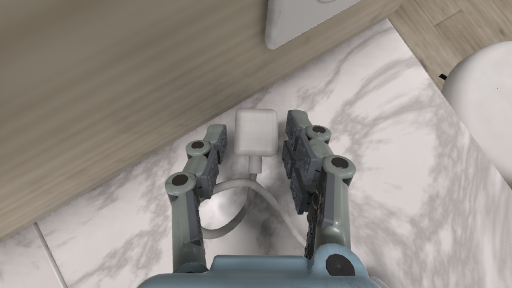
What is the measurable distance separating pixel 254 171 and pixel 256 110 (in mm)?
50

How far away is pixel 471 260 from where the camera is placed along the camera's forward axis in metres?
0.191

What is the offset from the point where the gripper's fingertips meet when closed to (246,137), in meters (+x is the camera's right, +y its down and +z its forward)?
(-0.007, -0.003, 0.011)

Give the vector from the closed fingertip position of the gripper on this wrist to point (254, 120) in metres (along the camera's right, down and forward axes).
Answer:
(-0.001, -0.017, 0.013)

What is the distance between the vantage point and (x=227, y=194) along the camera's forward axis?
0.193m

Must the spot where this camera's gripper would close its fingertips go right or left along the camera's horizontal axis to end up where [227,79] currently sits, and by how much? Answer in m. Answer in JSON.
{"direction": "left", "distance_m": 0.020}

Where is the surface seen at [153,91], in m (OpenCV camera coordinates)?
(-0.054, -0.028, 0.104)

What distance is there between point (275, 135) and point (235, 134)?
1.28 inches

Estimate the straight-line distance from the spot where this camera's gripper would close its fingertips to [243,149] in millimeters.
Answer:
16

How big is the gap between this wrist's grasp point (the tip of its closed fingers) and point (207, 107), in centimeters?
5.2

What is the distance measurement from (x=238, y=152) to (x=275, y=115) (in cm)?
4.3

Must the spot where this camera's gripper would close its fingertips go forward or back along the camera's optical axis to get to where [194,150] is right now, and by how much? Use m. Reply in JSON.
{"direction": "back", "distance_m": 0.028}

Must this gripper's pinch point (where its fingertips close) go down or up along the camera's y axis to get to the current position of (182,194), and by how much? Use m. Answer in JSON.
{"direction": "down", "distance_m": 0.026}

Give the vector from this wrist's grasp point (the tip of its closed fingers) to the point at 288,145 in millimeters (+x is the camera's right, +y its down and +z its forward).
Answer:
(25, 3, 2)

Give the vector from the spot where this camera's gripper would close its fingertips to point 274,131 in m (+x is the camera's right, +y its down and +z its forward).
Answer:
(0.015, -0.008, 0.013)

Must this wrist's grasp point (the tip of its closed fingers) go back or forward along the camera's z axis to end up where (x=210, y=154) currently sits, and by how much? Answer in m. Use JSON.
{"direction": "back", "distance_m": 0.029}

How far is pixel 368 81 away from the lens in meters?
0.210

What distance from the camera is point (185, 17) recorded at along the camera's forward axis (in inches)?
2.91

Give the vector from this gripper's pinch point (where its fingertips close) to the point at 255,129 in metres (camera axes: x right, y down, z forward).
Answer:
(0.000, -0.009, 0.012)

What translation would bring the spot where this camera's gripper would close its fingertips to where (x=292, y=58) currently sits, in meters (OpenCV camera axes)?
(0.031, -0.071, 0.023)
